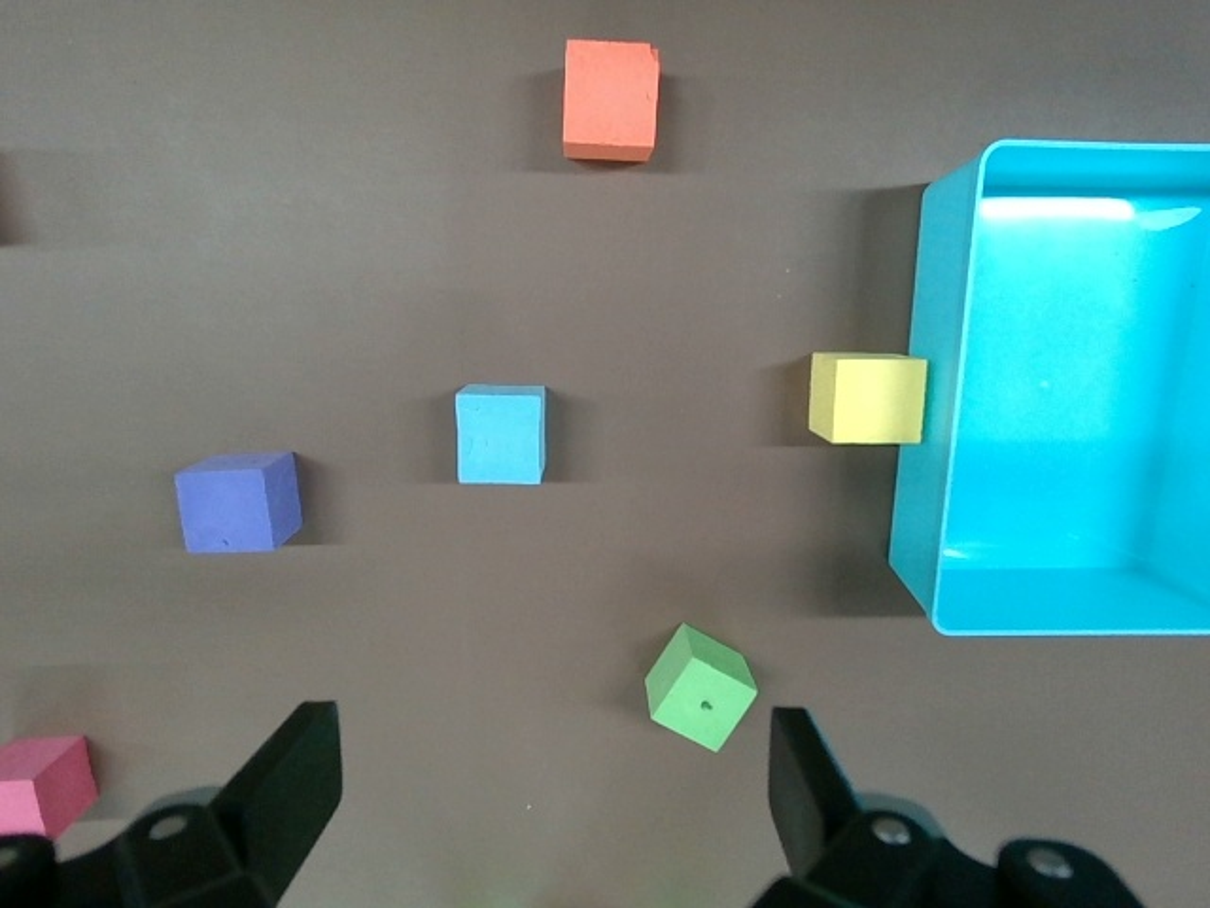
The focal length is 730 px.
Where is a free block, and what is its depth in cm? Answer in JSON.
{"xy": [237, 500], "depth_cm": 51.2}
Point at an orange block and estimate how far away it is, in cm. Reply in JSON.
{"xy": [611, 84], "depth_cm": 46.1}
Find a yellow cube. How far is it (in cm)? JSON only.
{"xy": [866, 396], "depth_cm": 50.8}
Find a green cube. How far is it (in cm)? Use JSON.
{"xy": [700, 681], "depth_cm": 54.9}
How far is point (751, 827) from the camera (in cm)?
64.5
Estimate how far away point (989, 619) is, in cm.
51.2
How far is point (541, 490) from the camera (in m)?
0.577
